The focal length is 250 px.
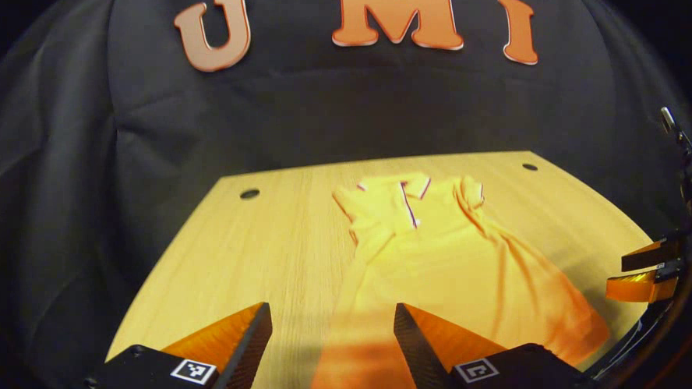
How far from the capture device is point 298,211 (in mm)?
558

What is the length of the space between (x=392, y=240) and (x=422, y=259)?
7.3cm

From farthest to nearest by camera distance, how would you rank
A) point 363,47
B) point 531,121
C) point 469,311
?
point 531,121 → point 363,47 → point 469,311

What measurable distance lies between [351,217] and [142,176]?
76.1 centimetres

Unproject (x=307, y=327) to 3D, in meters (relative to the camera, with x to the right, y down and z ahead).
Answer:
(-0.049, 0.198, 0.283)

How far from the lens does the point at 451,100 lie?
66.1cm

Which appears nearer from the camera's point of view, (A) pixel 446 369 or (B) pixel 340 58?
(A) pixel 446 369

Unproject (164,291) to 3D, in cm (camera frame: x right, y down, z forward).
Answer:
(-32.8, 20.0, 33.0)

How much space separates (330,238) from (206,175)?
1.839ft

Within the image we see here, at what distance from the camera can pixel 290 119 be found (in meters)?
0.68

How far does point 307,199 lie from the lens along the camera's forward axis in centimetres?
60.3

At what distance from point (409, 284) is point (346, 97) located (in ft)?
1.84

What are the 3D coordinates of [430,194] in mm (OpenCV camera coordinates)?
(201, -1, 569)

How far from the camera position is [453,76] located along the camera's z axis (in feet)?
1.98

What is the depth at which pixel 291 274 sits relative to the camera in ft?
1.24

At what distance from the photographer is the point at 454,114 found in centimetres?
68.9

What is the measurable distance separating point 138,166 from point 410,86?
94.8 centimetres

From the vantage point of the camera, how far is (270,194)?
2.098 feet

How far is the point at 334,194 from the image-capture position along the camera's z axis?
23.84 inches

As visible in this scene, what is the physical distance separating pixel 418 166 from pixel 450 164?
4.06 inches

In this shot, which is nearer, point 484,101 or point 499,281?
point 499,281

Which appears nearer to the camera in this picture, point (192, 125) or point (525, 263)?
point (525, 263)

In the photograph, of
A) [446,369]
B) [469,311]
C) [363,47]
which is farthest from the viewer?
[363,47]
